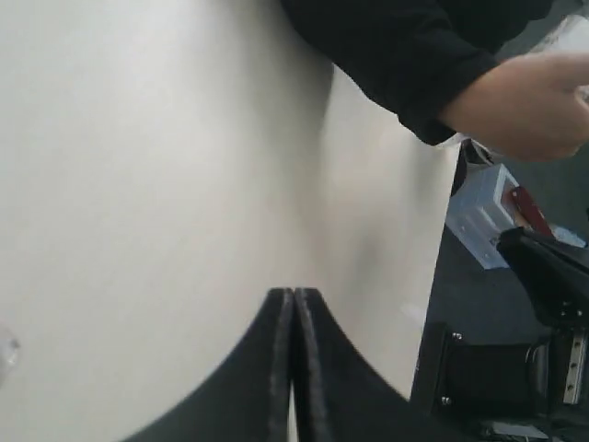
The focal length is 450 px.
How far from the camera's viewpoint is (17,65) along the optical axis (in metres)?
0.324

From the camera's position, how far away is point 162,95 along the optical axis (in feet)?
1.280

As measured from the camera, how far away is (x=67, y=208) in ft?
1.039

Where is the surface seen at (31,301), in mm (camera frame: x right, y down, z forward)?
(-164, 63, 287)

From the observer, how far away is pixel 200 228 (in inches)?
14.73

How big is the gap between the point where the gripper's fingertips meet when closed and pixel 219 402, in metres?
0.054

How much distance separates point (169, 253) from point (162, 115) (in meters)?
0.119

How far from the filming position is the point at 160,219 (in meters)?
0.355

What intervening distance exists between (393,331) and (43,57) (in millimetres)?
402

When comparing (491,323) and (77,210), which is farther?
(491,323)

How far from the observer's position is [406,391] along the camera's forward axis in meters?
0.462

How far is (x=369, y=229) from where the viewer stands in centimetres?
50.3

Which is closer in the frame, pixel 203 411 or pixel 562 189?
pixel 203 411

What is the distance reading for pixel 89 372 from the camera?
11.62 inches

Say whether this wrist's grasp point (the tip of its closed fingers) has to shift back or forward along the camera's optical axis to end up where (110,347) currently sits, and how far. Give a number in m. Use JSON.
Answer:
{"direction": "forward", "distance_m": 0.187}

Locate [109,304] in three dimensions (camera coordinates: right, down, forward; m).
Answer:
(-0.126, 0.072, 0.315)

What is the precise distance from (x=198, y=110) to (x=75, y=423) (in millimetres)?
257

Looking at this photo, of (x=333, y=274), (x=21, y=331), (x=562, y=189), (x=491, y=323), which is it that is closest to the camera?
(x=21, y=331)

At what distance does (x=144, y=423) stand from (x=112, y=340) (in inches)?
2.31

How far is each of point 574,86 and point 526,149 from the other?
0.170ft

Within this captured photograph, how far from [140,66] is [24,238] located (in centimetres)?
17.0

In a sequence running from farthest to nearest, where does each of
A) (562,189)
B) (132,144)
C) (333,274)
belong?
(562,189) → (333,274) → (132,144)

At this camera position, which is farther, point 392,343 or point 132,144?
point 392,343

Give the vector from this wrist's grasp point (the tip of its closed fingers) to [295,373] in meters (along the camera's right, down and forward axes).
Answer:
(-0.001, 0.006, -0.019)

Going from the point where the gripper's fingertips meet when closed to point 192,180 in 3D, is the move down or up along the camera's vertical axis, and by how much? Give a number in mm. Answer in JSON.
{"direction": "up", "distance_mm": 49}

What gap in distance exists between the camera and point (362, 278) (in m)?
0.473

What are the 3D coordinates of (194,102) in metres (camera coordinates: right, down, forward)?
(-0.089, -0.088, 0.409)
